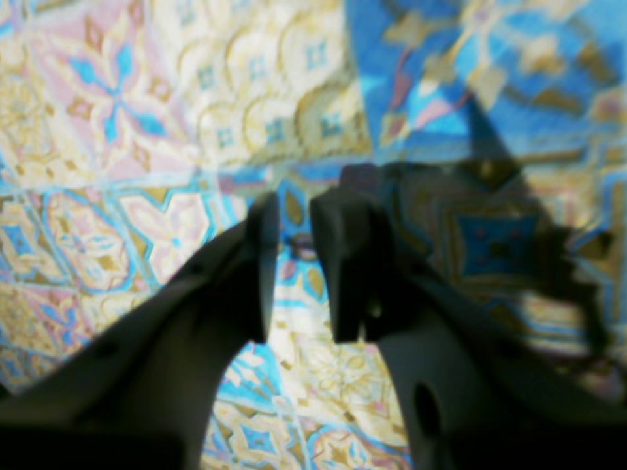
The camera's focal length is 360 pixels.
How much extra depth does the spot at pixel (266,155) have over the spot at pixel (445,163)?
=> about 3.1 cm
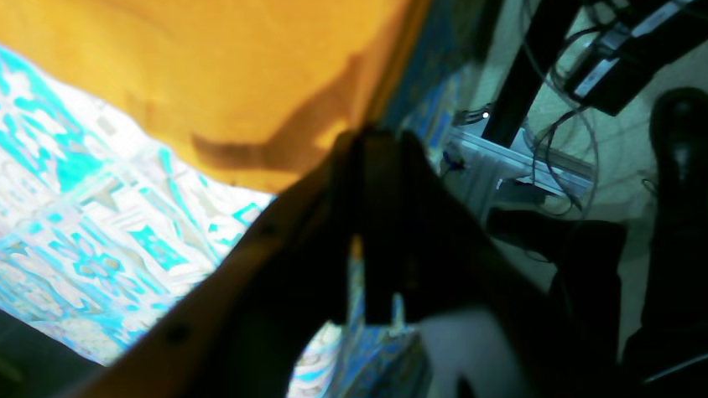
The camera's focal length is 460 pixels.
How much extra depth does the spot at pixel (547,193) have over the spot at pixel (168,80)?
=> about 79.8 cm
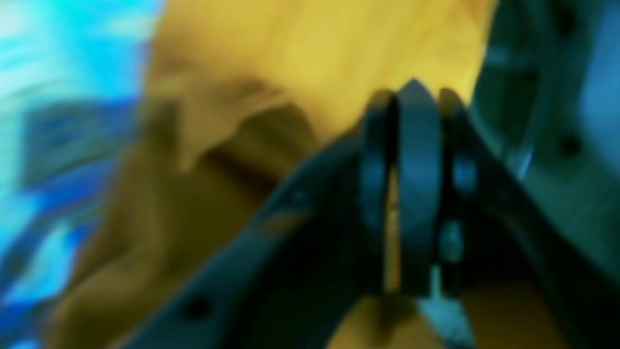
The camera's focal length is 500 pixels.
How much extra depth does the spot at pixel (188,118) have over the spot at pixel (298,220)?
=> about 11.9 cm
